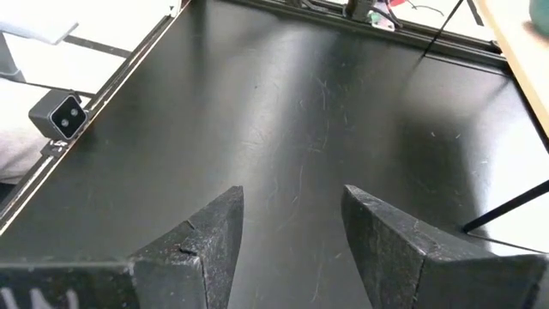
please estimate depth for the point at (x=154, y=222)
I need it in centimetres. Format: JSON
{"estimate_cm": 30.9}
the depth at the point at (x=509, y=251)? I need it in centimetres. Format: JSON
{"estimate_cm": 34.8}
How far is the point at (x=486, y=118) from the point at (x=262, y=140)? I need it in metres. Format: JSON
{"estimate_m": 0.418}
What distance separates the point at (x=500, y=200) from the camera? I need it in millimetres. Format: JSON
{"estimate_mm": 395}
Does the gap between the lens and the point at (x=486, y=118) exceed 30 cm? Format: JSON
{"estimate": true}
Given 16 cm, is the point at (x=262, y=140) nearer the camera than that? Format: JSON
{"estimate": false}
